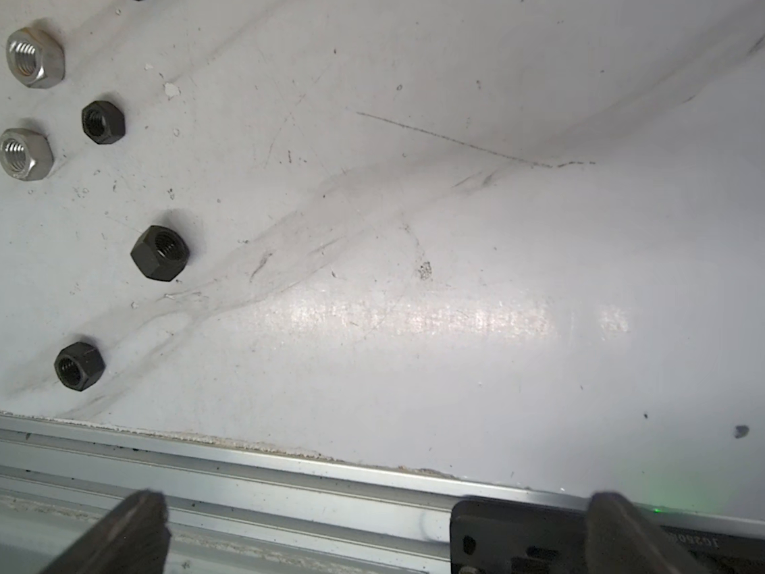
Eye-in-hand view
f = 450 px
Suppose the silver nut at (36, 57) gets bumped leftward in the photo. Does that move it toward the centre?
no

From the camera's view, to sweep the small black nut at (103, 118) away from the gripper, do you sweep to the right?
no

